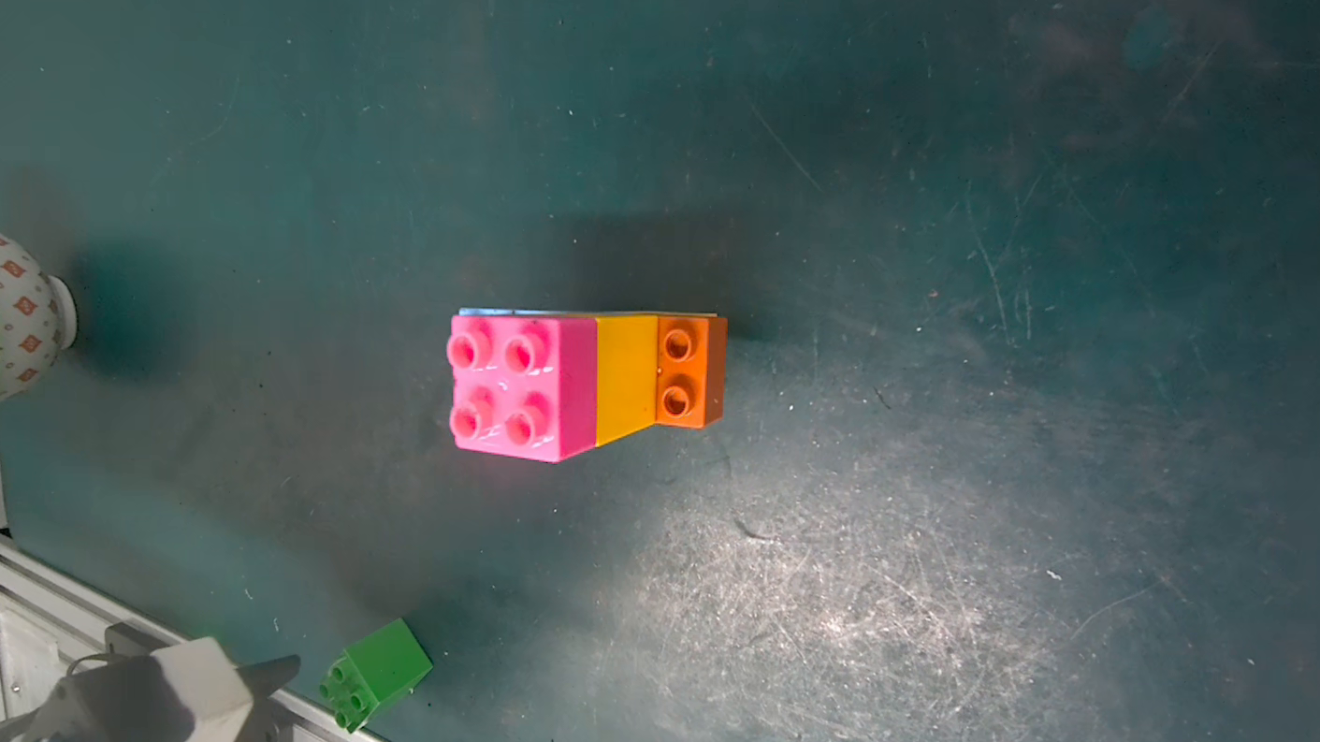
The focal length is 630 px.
> Looking at the picture, what's the actual width of the pink brick at (520, 361)?
1.4 inches
> When you look at this photo, can you tell me which of the two, the pink brick at (520, 361) or the orange brick at (689, 341), is positioned farther away from the camera that took it?
the orange brick
> the depth at the yellow brick at (627, 333)?
7.0 inches
